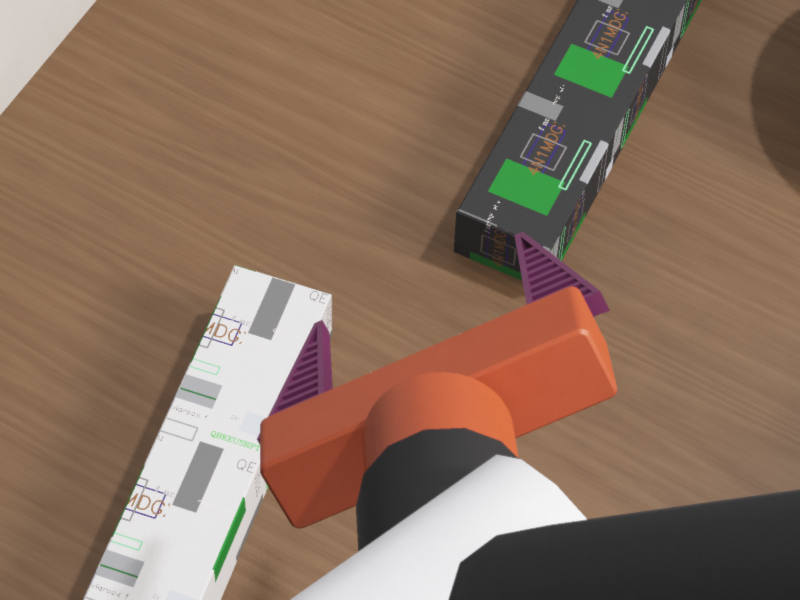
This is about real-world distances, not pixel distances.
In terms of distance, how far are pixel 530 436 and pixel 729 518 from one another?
0.461 metres

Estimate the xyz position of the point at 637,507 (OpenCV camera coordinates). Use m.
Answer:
(0.104, 0.091, 1.087)

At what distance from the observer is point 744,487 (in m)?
1.093

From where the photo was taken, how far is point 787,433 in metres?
1.107

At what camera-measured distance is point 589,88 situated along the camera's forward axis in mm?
1159

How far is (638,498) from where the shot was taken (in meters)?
1.089

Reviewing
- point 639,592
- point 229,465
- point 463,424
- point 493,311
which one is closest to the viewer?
point 639,592

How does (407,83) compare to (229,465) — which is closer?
(229,465)

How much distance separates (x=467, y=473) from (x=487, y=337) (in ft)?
0.294

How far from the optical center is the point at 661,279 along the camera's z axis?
1147 millimetres

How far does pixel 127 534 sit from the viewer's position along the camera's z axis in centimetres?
103.5

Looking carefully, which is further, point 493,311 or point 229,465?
point 493,311

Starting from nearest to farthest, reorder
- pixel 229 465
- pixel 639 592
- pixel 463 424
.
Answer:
pixel 639 592
pixel 463 424
pixel 229 465

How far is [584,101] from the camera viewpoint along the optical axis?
1155 millimetres

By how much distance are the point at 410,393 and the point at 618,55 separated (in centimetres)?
39.7

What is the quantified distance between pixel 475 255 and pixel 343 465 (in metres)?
0.319

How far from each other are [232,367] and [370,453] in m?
0.278

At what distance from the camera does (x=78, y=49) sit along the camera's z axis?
1.210 metres

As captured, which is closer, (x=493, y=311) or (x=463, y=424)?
(x=463, y=424)

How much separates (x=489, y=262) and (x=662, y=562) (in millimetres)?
504

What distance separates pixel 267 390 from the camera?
3.515 feet

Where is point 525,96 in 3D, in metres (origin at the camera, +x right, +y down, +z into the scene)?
(0.058, -0.094, 1.156)

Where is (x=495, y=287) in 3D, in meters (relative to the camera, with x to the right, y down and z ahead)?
(0.044, -0.006, 1.144)
